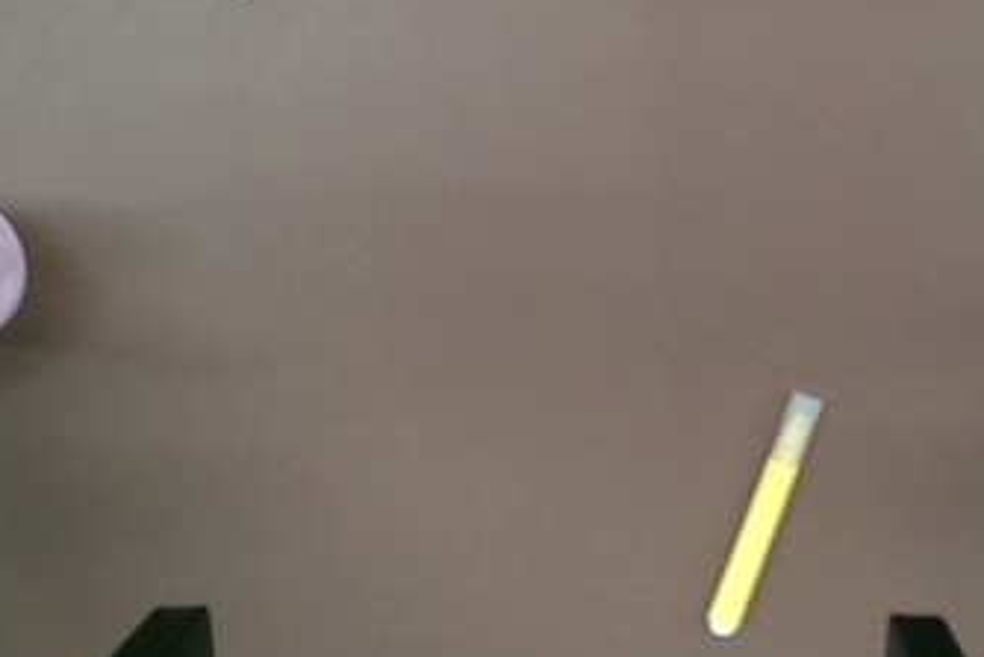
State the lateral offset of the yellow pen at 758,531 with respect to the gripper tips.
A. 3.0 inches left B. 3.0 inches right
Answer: B
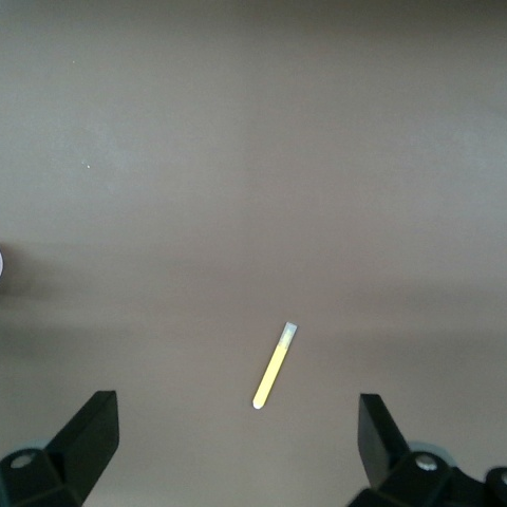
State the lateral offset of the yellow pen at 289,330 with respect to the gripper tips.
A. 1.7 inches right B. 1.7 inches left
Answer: A
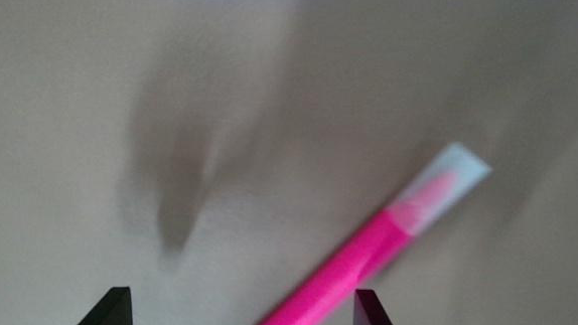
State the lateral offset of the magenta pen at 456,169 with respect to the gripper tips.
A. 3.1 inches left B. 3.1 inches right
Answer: B
